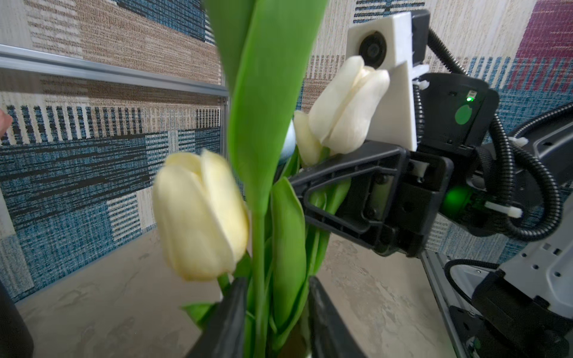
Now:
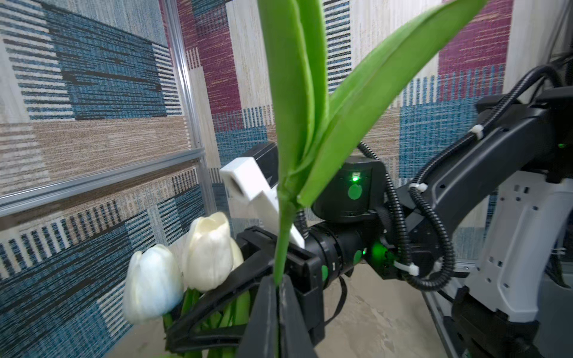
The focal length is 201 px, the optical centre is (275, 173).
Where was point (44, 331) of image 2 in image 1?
[54, 210]
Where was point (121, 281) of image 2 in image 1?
[132, 192]
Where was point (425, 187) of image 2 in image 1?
moved
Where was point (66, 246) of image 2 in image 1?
[87, 136]
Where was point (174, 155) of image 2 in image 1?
[205, 83]
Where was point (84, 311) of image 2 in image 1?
[94, 207]
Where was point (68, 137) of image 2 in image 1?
[107, 21]
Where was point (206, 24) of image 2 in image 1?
out of view
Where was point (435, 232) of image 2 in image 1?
moved
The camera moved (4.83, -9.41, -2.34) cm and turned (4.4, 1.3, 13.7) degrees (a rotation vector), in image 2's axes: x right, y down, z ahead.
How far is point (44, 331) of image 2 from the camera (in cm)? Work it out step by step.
Same point in image 1: (54, 210)
Lens distortion: small, but non-square pixels can throw off triangulation
Depth ≈ 40.3 cm
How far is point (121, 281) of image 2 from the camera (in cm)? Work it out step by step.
Same point in image 1: (132, 192)
Lens distortion: small, but non-square pixels can throw off triangulation
Depth ≈ 54.0 cm
